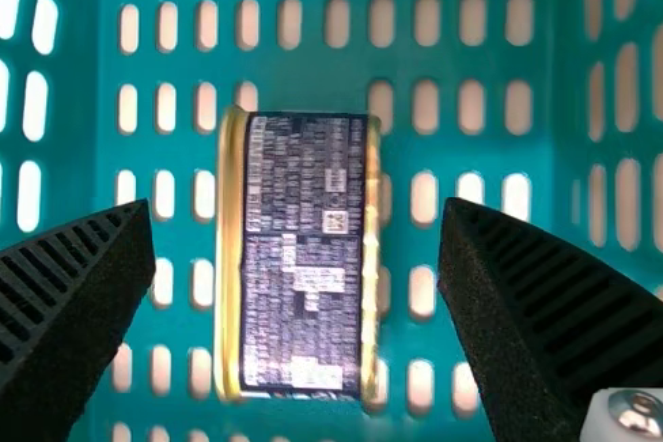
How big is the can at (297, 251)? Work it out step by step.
True span ≈ 8.9 cm
Edges: (295, 396), (300, 113)
Span in the image = √((300 - 295)² + (396 - 113)²) = 283 px
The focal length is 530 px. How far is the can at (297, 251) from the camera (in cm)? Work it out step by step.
Depth = focal length × true span / span in the image = 530 × 8.9 / 283 = 16.7 cm
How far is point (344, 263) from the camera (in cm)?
16.3
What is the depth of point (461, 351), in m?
0.21
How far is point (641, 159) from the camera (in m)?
0.15
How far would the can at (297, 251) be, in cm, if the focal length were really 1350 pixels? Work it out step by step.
Depth = focal length × true span / span in the image = 1350 × 8.9 / 283 = 42.5 cm
